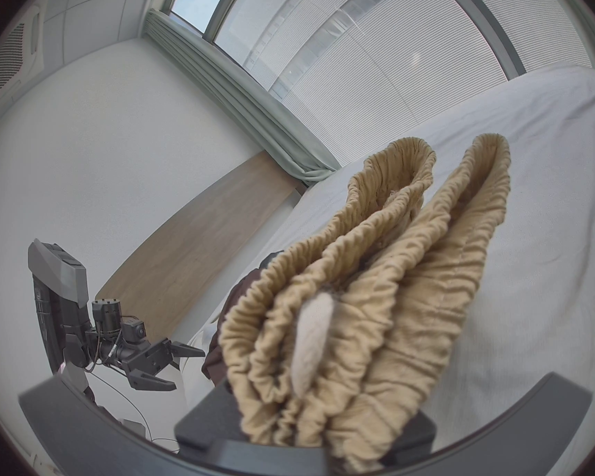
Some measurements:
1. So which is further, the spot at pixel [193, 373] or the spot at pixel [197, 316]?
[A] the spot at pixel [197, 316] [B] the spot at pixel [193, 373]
A
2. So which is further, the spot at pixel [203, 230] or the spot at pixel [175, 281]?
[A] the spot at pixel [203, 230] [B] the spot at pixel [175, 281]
A
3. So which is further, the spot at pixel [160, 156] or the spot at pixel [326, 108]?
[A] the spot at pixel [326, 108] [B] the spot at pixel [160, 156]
A
